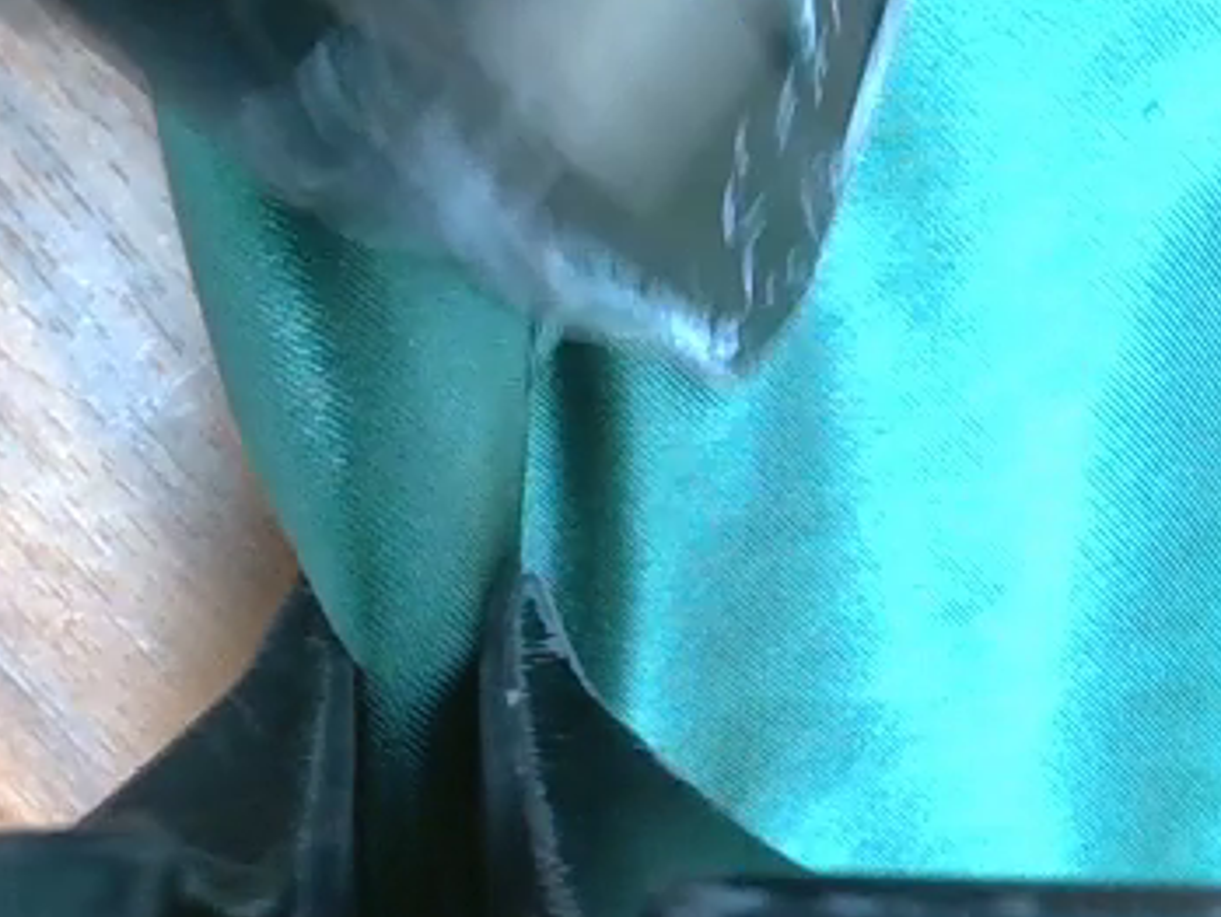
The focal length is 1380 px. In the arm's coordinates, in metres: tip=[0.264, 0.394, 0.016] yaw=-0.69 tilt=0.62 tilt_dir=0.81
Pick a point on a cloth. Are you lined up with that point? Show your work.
Cloth: pixel (1096, 554)
Going straight down, the gripper lands at: (424, 604)
Gap right in the image ≈ 0.075 m
Gap up in the image ≈ 0.003 m
Image right, in the arm's axes = (cos(yaw), sin(yaw)) = (cos(-0.69), sin(-0.69)) = (0.771, -0.637)
Image up, in the arm's axes = (-sin(yaw), cos(yaw)) = (0.637, 0.771)
Move = gap right * image right + gap up * image up = 0.075 * (0.771, -0.637) + 0.003 * (0.637, 0.771) = (0.060, -0.045) m
Target = tip + move = (0.264, 0.394) + (0.060, -0.045) = (0.324, 0.349) m
Distance to move = sqrt(0.060^2 + (-0.045)^2) = 0.075 m
Lined up (within 0.02 m)? 0.075 >= 0.02, so no
